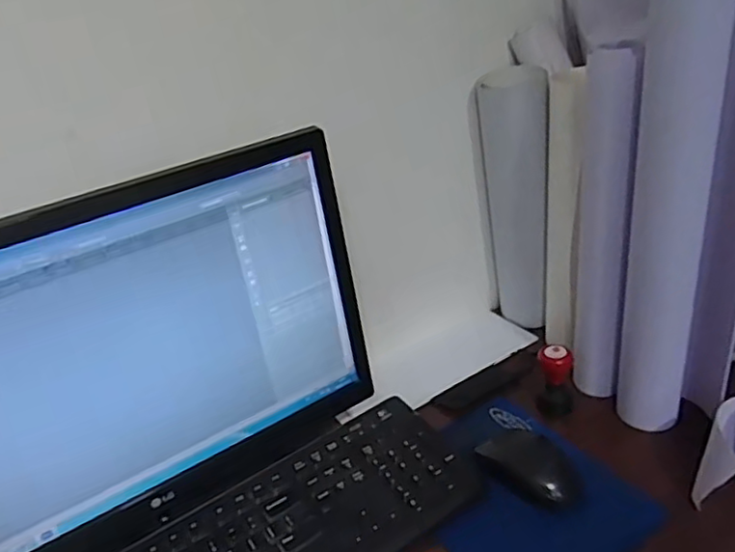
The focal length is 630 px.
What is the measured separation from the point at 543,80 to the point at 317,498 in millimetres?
493

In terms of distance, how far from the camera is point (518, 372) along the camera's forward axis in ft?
2.484

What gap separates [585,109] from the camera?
2.008 feet

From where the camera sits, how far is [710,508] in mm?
562

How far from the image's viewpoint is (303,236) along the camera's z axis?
549mm

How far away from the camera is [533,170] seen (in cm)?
72.4

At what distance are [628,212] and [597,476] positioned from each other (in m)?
0.252

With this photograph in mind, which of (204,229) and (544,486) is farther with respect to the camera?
(544,486)

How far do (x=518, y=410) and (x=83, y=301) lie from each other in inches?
18.48

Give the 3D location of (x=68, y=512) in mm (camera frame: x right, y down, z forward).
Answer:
(-238, 188, 500)

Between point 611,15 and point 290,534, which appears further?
point 611,15

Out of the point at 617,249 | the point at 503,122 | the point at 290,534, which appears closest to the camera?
the point at 290,534

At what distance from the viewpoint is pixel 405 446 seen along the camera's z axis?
0.639 meters

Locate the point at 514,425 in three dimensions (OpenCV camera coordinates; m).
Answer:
(0.160, 0.162, 0.685)

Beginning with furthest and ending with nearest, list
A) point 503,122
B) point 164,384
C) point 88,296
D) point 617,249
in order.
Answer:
1. point 503,122
2. point 617,249
3. point 164,384
4. point 88,296

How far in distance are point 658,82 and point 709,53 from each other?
4.1 cm

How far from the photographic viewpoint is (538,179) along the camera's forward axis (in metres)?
0.728

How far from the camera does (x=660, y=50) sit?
0.508 m

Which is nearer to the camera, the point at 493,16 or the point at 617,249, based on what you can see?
the point at 617,249

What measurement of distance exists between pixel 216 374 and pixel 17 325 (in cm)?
15.8

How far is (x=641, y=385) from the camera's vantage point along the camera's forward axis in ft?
2.210

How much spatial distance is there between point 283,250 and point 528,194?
0.340 metres

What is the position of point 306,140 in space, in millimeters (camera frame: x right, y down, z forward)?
(-51, -113, 524)
